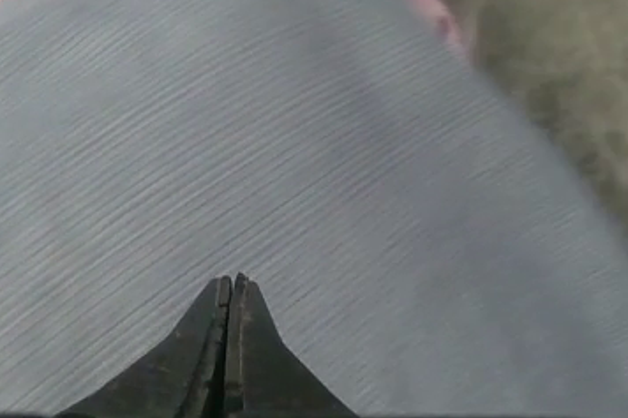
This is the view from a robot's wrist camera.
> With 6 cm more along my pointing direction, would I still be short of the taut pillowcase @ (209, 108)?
Yes.
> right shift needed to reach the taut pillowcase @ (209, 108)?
No.
